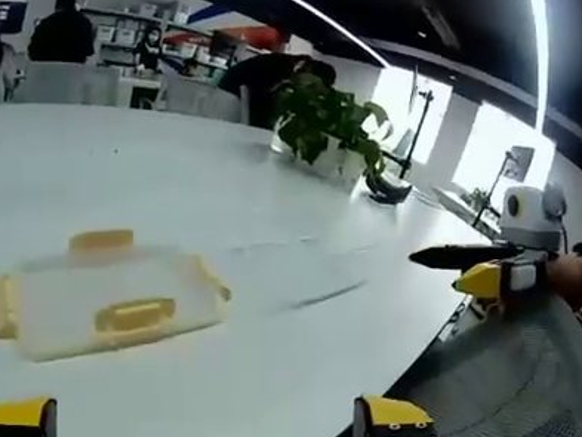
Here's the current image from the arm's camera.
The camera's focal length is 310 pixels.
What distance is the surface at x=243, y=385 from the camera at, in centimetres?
The surface at x=243, y=385 sits about 19.9 centimetres away.

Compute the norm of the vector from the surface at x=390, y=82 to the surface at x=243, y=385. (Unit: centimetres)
About 685.1 centimetres, straight-line.

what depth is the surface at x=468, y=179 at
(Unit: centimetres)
Maybe 517.9 centimetres.

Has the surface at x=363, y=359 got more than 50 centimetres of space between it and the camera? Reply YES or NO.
NO

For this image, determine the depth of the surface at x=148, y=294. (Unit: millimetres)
It's 242 millimetres away.

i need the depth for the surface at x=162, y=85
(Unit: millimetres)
That's 2559 millimetres.

